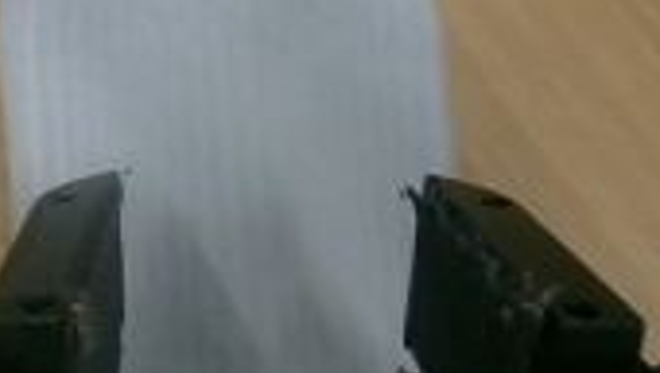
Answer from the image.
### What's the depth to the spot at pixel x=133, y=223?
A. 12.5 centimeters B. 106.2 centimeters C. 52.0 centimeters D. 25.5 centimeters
A

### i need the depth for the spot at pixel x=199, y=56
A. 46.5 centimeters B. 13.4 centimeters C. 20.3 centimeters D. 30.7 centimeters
B

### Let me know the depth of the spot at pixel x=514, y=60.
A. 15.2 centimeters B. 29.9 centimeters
A

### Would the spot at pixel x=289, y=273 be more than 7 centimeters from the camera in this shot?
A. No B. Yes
B

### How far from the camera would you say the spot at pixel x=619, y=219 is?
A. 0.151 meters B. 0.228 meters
A

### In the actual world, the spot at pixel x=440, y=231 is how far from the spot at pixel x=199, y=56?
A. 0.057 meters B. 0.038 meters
A

